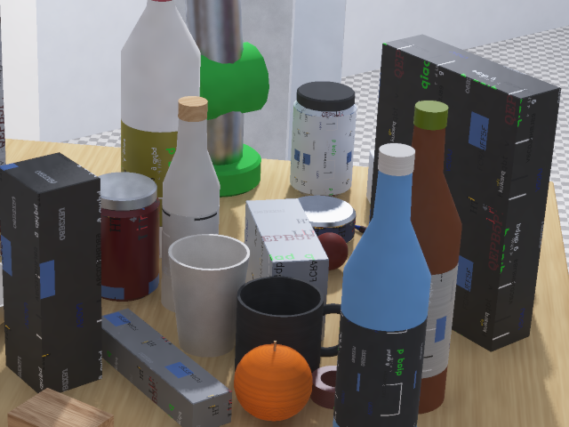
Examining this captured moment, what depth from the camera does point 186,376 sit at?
1.415m

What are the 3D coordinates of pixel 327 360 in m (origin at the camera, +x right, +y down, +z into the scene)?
(0.044, 0.150, 1.524)

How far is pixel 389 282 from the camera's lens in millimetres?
1261

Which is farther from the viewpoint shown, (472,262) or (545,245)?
(545,245)

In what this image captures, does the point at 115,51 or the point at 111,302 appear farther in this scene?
the point at 115,51

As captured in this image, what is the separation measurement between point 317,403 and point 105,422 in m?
0.217

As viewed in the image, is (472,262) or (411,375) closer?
(411,375)

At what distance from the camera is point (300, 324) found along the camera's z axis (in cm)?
143.7

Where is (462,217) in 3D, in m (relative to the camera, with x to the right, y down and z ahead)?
(0.183, 0.004, 1.539)

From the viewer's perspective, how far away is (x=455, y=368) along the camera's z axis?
152.0cm

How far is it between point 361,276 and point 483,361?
31.6 cm

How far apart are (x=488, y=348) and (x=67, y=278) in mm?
450

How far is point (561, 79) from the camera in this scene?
5.117m

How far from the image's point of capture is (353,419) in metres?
1.322

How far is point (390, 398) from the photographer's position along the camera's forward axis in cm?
130.6

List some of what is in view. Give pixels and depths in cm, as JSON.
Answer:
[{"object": "box", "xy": [480, 173], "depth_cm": 150.3}, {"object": "bottle", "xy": [188, 188], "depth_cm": 154.1}]

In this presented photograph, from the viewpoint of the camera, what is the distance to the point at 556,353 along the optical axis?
155.8 cm

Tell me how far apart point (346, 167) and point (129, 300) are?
39.1 centimetres
